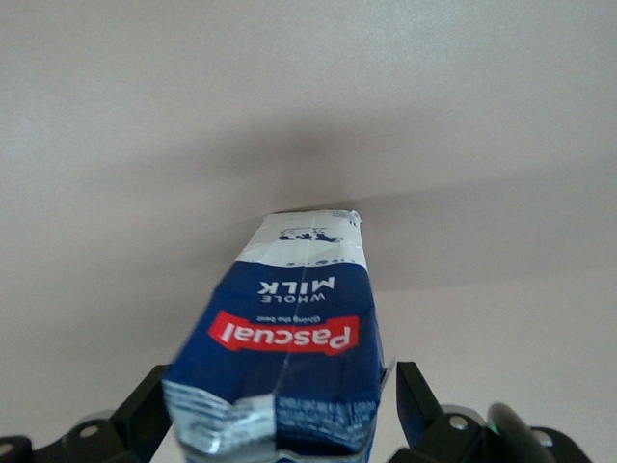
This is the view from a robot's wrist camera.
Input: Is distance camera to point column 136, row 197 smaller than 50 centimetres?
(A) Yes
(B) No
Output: A
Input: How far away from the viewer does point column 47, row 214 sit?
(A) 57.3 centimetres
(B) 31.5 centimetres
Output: B
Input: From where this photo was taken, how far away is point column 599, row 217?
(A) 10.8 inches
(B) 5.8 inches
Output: A
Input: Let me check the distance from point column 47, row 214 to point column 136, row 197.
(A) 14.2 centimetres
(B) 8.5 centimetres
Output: B
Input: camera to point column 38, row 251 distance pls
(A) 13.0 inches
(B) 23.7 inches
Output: A
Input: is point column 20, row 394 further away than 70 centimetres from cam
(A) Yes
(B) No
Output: B
